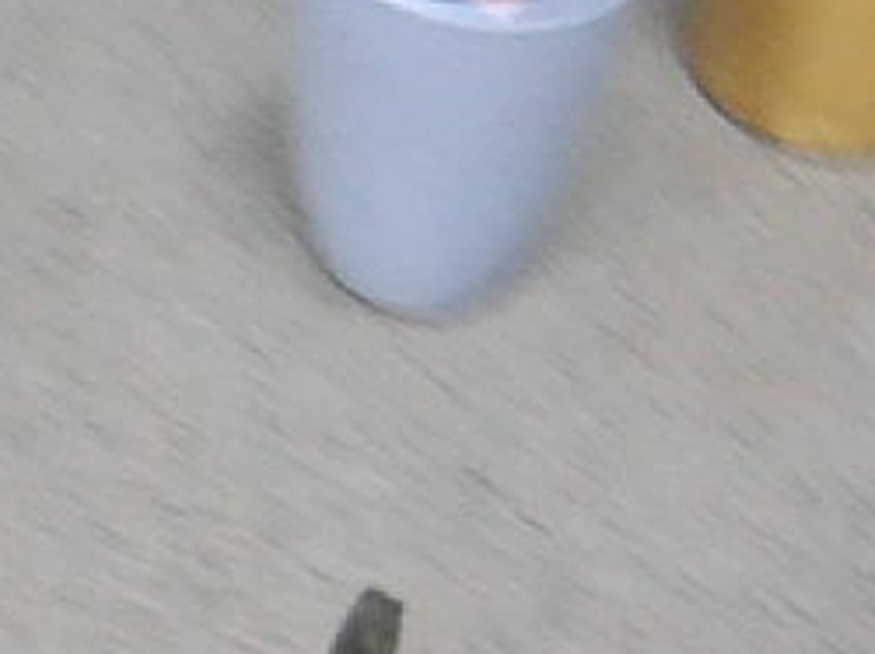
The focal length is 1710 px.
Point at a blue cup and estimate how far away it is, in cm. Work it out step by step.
Position in the image: (446, 103)
Endpoints: (292, 56), (616, 36)
Apparent span = √((616 - 292)² + (56 - 36)²) = 325 px
Physical span ≈ 7.1 cm
Depth = focal length × physical span / apparent span = 1710 × 7.1 / 325 = 37.4 cm
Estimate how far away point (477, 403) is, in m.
0.425
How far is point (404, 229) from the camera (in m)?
0.405
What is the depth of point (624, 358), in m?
0.438
